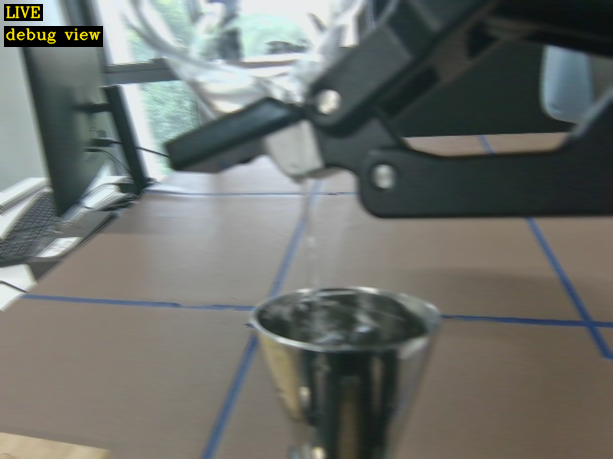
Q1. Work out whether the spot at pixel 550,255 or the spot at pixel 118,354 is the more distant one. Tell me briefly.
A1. I'd go with the spot at pixel 550,255.

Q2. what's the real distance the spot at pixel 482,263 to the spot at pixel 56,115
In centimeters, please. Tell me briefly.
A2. They're about 80.4 cm apart.

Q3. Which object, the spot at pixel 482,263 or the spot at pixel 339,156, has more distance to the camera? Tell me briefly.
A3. The spot at pixel 482,263 is the more distant one.

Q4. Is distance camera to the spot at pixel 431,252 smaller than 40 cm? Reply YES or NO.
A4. NO

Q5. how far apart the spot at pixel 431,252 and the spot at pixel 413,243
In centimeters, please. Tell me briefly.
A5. 4.1 cm or so.

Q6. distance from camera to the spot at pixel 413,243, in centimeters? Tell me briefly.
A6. 73.4 cm or so.

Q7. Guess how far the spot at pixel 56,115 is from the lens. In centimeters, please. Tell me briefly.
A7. Approximately 84.3 cm.

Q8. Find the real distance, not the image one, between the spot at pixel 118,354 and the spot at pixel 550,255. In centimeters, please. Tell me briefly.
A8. About 61.9 cm apart.

